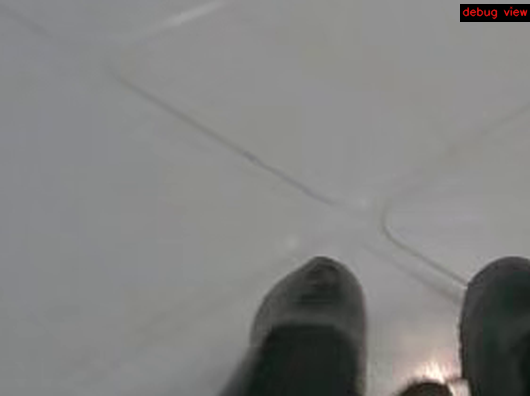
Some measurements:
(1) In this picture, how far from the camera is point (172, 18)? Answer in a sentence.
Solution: The distance between the lens and point (172, 18) is 25.4 cm.
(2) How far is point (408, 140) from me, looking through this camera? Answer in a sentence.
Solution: In this image, the depth of point (408, 140) is roughly 18.8 cm.
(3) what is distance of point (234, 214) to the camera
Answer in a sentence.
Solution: From the viewpoint of this photo, point (234, 214) is 17.6 cm away.
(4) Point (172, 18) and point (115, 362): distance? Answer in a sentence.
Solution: A straight line from point (172, 18) to point (115, 362) would be 13.7 cm long.
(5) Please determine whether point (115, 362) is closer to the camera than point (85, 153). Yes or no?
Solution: yes
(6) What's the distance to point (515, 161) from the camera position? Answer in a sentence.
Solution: The camera's distance to point (515, 161) comes out to 17.6 cm.
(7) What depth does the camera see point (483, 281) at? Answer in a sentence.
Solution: From the lens, point (483, 281) is about 10.2 cm away.
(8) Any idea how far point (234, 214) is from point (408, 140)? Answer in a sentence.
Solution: Measured point to point, point (234, 214) and point (408, 140) are 4.7 cm apart.
